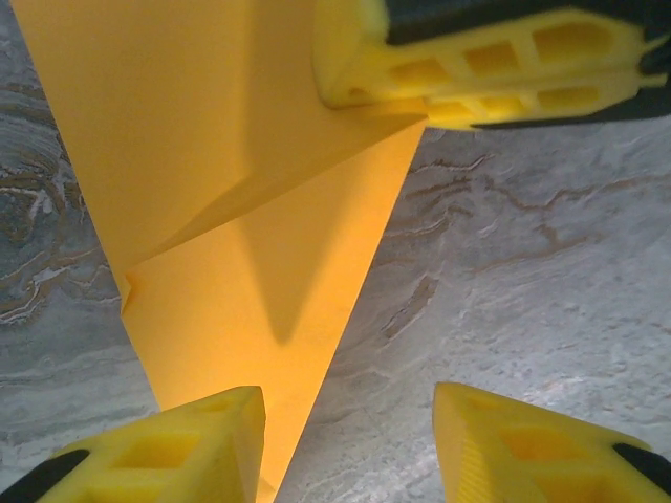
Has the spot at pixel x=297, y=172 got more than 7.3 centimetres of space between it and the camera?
yes

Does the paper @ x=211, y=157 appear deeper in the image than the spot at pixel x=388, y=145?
yes

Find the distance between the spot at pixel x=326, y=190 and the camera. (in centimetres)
9.7 centimetres

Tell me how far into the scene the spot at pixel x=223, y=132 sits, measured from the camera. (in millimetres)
112 millimetres

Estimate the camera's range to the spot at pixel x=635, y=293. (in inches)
5.4 inches

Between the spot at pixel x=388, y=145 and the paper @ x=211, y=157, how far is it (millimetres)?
53 millimetres

